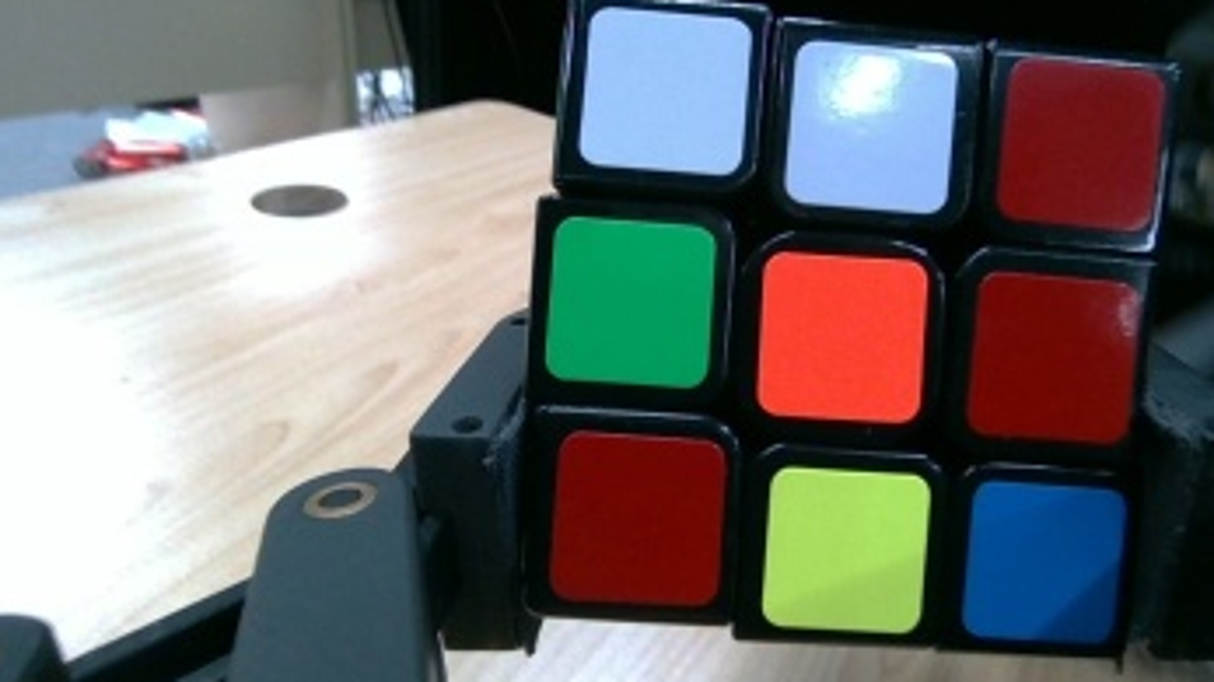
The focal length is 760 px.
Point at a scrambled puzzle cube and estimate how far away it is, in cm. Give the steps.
Pixel: (848, 222)
Endpoints: (533, 301), (1142, 358)
Size in pixels = √((1142 - 533)² + (358 - 301)²) = 612 px
Actual size ≈ 6.4 cm
Depth = focal length × actual size / size in pixels = 760 × 6.4 / 612 = 7.9 cm
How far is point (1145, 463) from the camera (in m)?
0.080
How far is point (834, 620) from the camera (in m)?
0.080
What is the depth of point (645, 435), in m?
0.079
